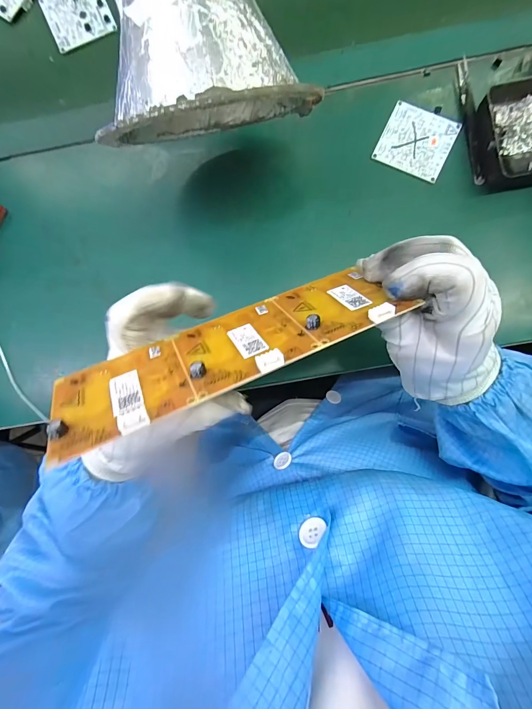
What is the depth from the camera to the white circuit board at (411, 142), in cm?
34.1
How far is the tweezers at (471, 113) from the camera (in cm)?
33.6
